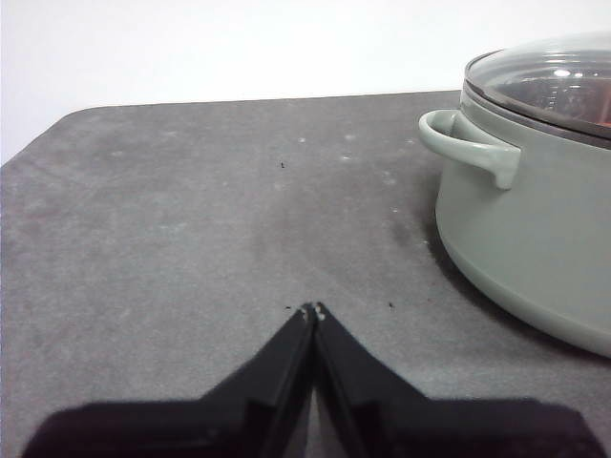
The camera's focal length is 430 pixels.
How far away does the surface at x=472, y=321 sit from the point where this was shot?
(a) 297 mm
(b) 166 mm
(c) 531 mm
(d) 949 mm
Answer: a
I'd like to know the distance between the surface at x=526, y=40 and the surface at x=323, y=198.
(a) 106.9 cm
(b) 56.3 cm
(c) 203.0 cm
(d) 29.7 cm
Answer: b
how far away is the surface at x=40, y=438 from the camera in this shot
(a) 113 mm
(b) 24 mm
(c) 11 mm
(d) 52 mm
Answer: d
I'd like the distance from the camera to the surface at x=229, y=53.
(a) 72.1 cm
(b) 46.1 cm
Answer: a
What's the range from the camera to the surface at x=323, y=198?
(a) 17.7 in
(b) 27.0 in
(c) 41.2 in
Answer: a
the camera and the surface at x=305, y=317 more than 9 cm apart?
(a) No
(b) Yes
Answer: b
